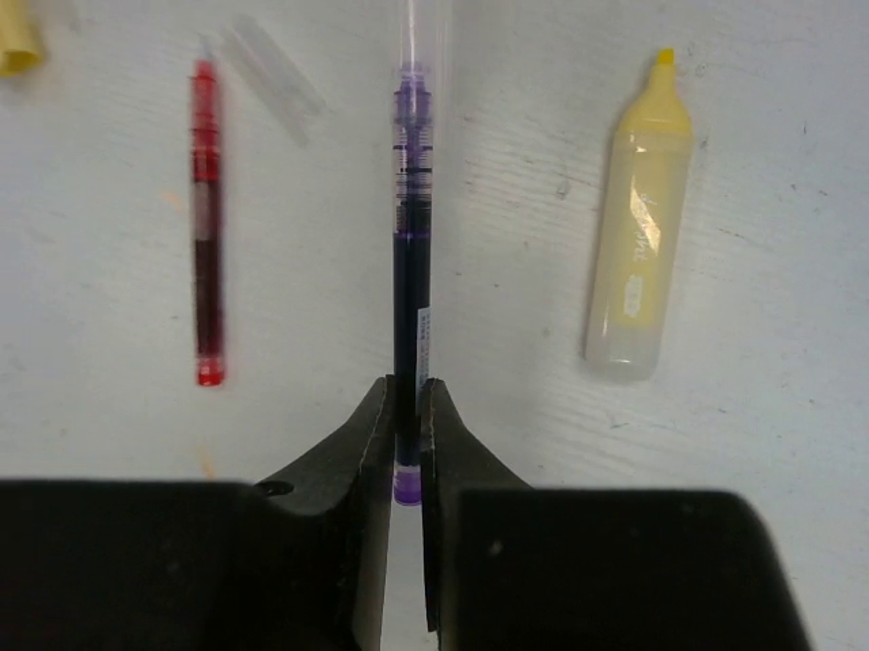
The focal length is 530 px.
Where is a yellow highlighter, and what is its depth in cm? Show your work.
Position in the image: (653, 143)
Edge pixels: (615, 379), (667, 49)
Apparent span = sqrt((667 - 615)^2 + (379 - 49)^2) = 334 px
True span: about 10.6 cm
Distance from the camera = focal length * true span / apparent span = 530 * 10.6 / 334 = 16.8 cm
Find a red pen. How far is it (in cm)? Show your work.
Position in the image: (207, 88)
Edge pixels: (203, 50), (210, 385)
Apparent span = sqrt((210 - 203)^2 + (385 - 50)^2) = 335 px
True span: about 12.1 cm
Distance from the camera = focal length * true span / apparent span = 530 * 12.1 / 335 = 19.1 cm
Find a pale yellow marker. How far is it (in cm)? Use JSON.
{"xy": [29, 54], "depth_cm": 18.9}
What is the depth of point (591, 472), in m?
0.192
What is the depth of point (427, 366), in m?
0.145
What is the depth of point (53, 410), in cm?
21.7
